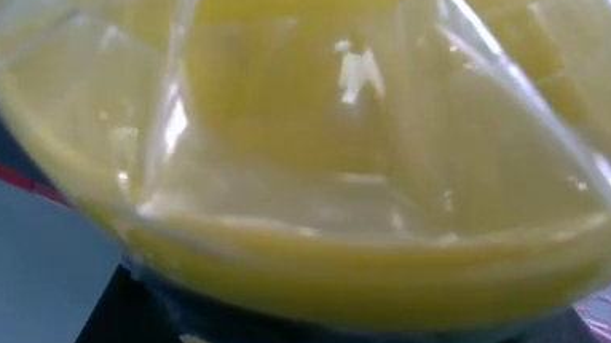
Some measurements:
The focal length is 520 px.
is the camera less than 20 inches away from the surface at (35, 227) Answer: no
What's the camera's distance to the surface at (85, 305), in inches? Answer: approx. 46.3 inches
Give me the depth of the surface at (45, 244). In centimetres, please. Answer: approx. 125.2 centimetres
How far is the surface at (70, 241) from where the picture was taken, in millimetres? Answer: approx. 1246 millimetres
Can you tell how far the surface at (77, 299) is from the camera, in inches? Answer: approx. 46.8 inches
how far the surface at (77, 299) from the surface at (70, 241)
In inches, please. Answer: approx. 5.7 inches
